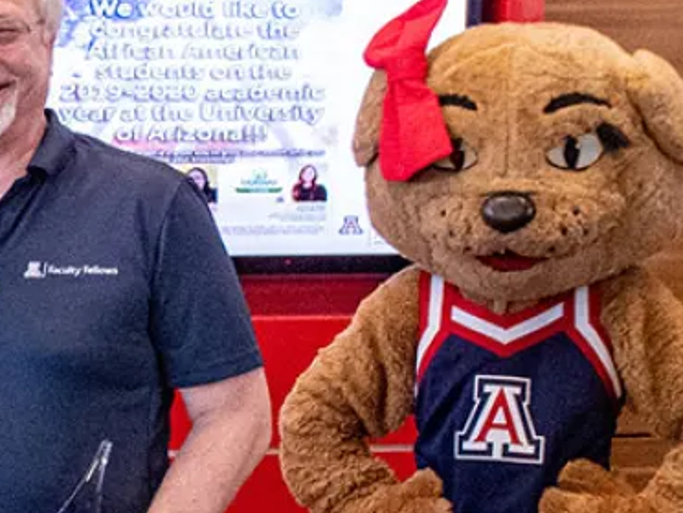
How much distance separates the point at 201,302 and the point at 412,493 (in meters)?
0.45

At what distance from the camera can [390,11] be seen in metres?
4.23

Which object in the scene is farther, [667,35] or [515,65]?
[667,35]

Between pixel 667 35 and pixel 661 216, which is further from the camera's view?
pixel 667 35

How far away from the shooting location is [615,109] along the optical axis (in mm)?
3141

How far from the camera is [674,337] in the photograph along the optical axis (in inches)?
123

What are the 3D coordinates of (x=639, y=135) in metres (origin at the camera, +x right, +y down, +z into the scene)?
(0.45, -0.18, 3.16)

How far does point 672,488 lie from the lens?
3087mm

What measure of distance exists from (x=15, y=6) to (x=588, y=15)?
1.90 metres

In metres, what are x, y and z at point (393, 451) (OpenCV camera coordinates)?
(0.11, 0.39, 4.19)

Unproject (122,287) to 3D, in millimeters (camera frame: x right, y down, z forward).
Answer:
(-303, 43, 2890)

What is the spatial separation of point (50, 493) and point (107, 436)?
0.37ft

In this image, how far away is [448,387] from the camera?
312 cm

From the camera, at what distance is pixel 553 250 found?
3.07 m

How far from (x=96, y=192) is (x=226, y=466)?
430 mm

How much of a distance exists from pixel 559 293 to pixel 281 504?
1216 millimetres

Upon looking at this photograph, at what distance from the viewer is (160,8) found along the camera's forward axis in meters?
4.15

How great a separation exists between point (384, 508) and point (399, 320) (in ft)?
1.02

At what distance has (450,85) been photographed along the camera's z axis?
126 inches

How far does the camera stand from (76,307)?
9.38ft
